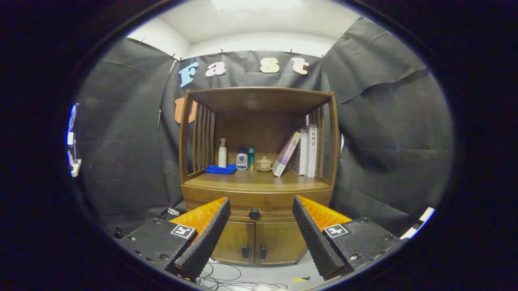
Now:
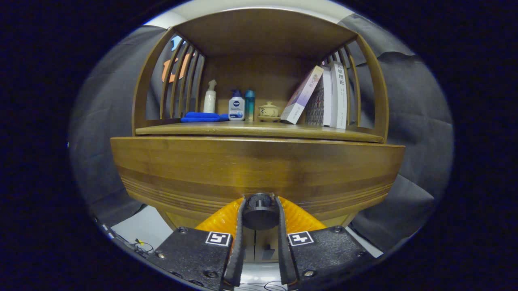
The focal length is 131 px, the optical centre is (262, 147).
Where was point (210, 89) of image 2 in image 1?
[222, 145]
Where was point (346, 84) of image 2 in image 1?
[317, 143]
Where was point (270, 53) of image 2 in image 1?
[264, 113]
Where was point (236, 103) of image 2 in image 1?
[241, 158]
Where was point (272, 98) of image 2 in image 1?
[267, 151]
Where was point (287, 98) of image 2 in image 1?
[277, 152]
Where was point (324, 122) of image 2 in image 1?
[300, 173]
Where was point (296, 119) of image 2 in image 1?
[280, 173]
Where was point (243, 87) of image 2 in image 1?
[245, 144]
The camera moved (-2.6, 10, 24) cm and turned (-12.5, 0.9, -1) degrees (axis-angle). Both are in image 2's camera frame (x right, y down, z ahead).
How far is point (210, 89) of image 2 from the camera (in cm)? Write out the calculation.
Same point in image 1: (222, 145)
Lens distortion: too large to triangulate
Depth by eye ≈ 43.8 cm
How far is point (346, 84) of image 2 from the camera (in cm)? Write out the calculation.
Same point in image 1: (317, 143)
Lens distortion: too large to triangulate
Depth by eye ≈ 29.4 cm
